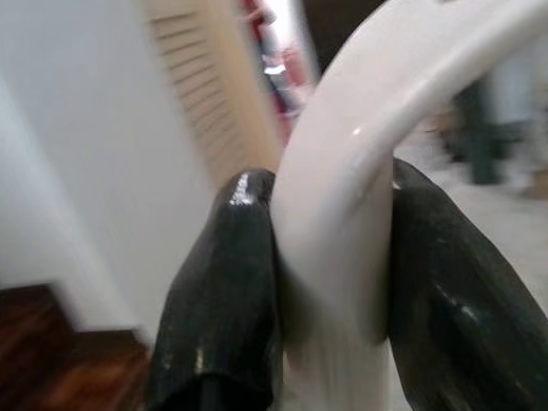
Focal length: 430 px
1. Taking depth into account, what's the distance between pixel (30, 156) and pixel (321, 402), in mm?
Around 916 millimetres.
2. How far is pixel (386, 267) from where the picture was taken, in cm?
Around 6.7 centimetres.
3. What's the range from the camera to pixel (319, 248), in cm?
Around 6.3 centimetres.
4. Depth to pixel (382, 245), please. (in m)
Around 0.065 metres.
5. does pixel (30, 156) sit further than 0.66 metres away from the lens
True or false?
True.
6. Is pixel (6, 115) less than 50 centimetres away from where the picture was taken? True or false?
False.
